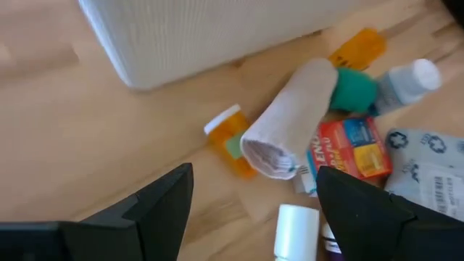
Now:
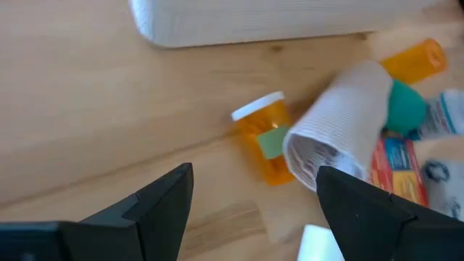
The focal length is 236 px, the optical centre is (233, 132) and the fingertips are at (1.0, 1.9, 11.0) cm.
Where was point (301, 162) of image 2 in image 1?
[259, 158]
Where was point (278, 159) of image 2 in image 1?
[241, 158]
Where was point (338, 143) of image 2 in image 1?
[276, 141]
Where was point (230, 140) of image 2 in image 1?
[208, 149]
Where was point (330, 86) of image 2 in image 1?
[282, 89]
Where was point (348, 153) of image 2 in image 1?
[283, 147]
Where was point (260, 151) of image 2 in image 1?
[229, 154]
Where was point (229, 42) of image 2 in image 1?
[196, 72]
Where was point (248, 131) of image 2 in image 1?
[219, 140]
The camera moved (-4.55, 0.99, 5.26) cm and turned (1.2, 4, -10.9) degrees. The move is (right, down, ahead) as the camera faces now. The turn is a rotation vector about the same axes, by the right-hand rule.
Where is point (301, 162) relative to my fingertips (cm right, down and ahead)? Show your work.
In image 1: (259, 158)
Lens distortion: small
Corrected for the turn = (259, 158) rotated by (-1.2, -4, 10.9) degrees = (237, 166)
Disparity in x = 237 − 301 = -64 px
Pixels from centre = 237 − 233 = 4 px
Depth = (focal length × move right − pixels from centre × move ahead) ÷ disparity = (236 × (-4.55) − 4 × 5.26) ÷ (-64) = (-1073.8 − 21.04) ÷ (-64) = -1094.84 ÷ (-64) = 17.1 cm
Right of the camera = (x − centre x) × depth ÷ focal length = (301 − 233) × 17.1 ÷ 236 = 4.9 cm
Down from the camera = (y − centre y) × depth ÷ focal length = (162 − 132) × 17.1 ÷ 236 = 2.2 cm
From the fingertips = (right, down, depth) − fingertips = (4.9, 2.2, 17.1) − (1.0, 1.9, 11.0) = (3.9, 0.3, 6.1) cm
If I closed now, would that point be between the fingertips? no
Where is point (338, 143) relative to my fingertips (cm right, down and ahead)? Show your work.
In image 1: (276, 141)
Lens distortion: small
Corrected for the turn = (276, 141) rotated by (-1.2, -4, 10.9) degrees = (256, 152)
Disparity in x = 256 − 338 = -82 px
Pixels from centre = 256 − 233 = 23 px
Depth = (focal length × move right − pixels from centre × move ahead) ÷ disparity = (236 × (-4.55) − 23 × 5.26) ÷ (-82) = (-1073.8 − 120.98) ÷ (-82) = -1194.78 ÷ (-82) = 14.6 cm
Right of the camera = (x − centre x) × depth ÷ focal length = (338 − 233) × 14.6 ÷ 236 = 6.5 cm
Down from the camera = (y − centre y) × depth ÷ focal length = (143 − 132) × 14.6 ÷ 236 = 0.7 cm
From the fingertips = (right, down, depth) − fingertips = (6.5, 0.7, 14.6) − (1.0, 1.9, 11.0) = (5.5, -1.2, 3.6) cm
If I closed now, would that point be between the fingertips? no
